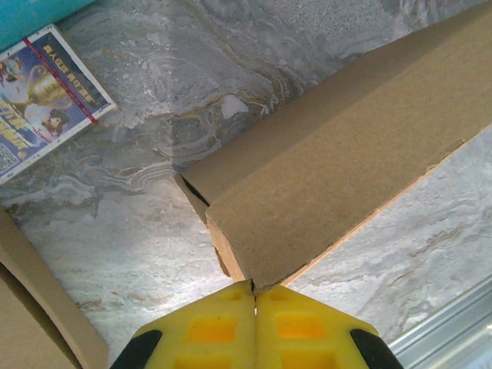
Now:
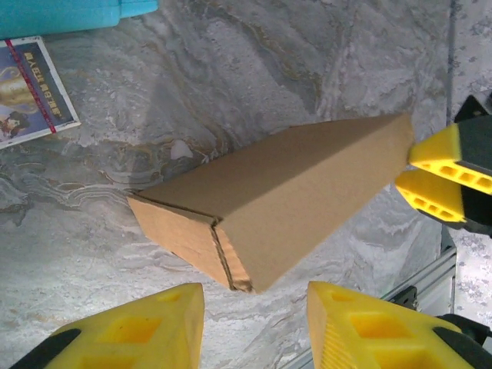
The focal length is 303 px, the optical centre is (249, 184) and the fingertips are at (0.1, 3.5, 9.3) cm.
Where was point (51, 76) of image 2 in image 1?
[73, 63]
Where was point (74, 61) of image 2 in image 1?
[97, 40]
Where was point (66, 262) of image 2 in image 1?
[146, 245]
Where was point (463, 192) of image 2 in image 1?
out of view
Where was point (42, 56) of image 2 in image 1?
[60, 45]
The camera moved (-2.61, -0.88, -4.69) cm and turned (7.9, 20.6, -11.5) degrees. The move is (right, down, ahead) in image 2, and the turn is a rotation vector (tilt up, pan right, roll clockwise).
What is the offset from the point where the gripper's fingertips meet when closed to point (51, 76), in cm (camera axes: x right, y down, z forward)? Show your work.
In image 1: (73, 63)
Lens distortion: small
Corrected for the turn = (73, 63) rotated by (-7.9, -20.6, 11.5) degrees = (-64, 26)
Shift in x = -64 − 51 = -115 px
Pixels from centre = -64 − 249 = -313 px
Depth = (focal length × move right − pixels from centre × move ahead) / shift = (303 × (-2.61) − (-313) × (-4.69)) / (-115) = (-790.83 − 1467.97) / (-115) = -2258.8 / (-115) = 19.6 cm
Right of the camera ≈ -13.0 cm
Down from the camera ≈ -7.2 cm
Offset = (right, down, depth) − fingertips = (-13.0, -7.2, 19.6) − (0.1, 3.5, 9.3) = (-13.1, -10.7, 10.3) cm
Between the fingers? no
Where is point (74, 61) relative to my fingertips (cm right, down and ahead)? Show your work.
In image 1: (97, 40)
Lens distortion: small
Corrected for the turn = (97, 40) rotated by (-7.9, -20.6, 11.5) degrees = (-18, 13)
Shift in x = -18 − 74 = -92 px
Pixels from centre = -18 − 249 = -267 px
Depth = (focal length × move right − pixels from centre × move ahead) / shift = (303 × (-2.61) − (-267) × (-4.69)) / (-92) = (-790.83 − 1252.23) / (-92) = -2043.06 / (-92) = 22.2 cm
Right of the camera ≈ -13.0 cm
Down from the camera ≈ -9.2 cm
Offset = (right, down, depth) − fingertips = (-13.0, -9.2, 22.2) − (0.1, 3.5, 9.3) = (-13.1, -12.7, 12.9) cm
Between the fingers? no
